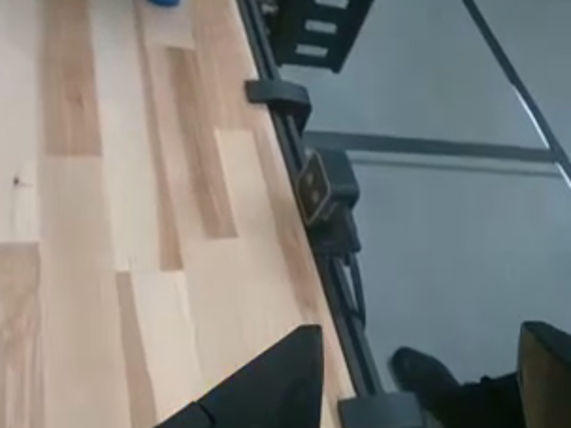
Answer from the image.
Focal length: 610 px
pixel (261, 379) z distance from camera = 8.1 centimetres.
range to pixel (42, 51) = 52.8 centimetres.
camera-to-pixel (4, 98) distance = 48.6 centimetres.
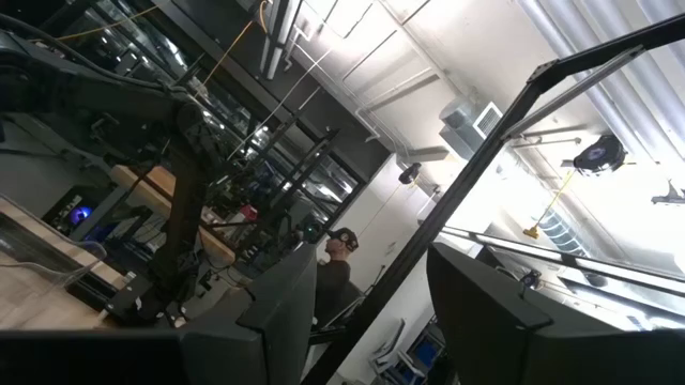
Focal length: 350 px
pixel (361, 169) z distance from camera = 521.2 centimetres.
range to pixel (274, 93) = 500.5 centimetres.
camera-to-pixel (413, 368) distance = 454.5 centimetres.
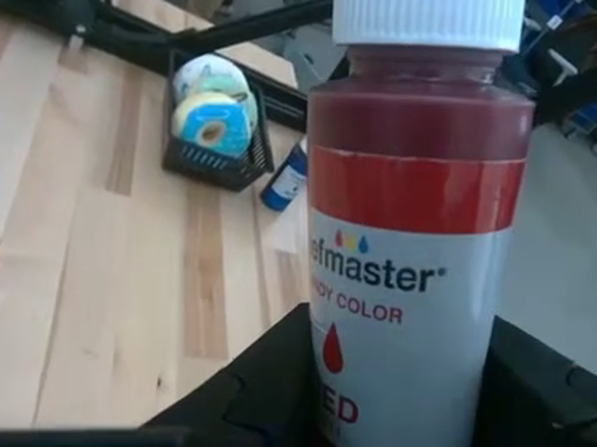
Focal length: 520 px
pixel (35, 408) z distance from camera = 33.2 centimetres.
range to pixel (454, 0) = 6.6 centimetres.
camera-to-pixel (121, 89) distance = 58.4 centimetres.
